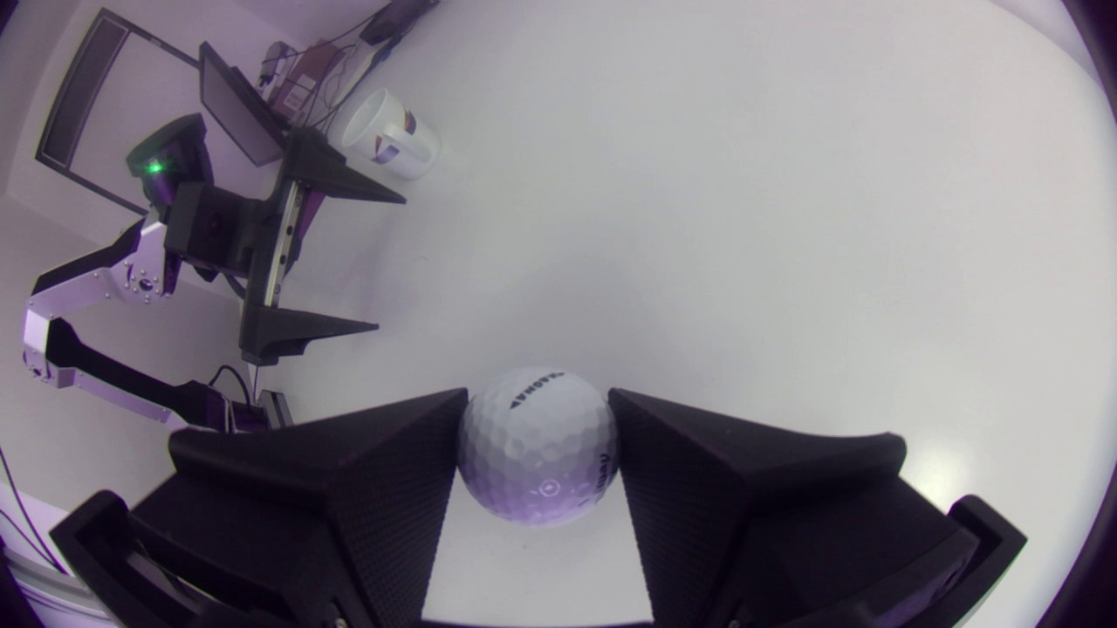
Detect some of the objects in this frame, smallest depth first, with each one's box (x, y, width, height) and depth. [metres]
white mug: [342, 89, 99, 91], 0.375 m
black computer monitor: [199, 42, 87, 124], 0.648 m
brown cardboard box: [272, 40, 71, 80], 1.558 m

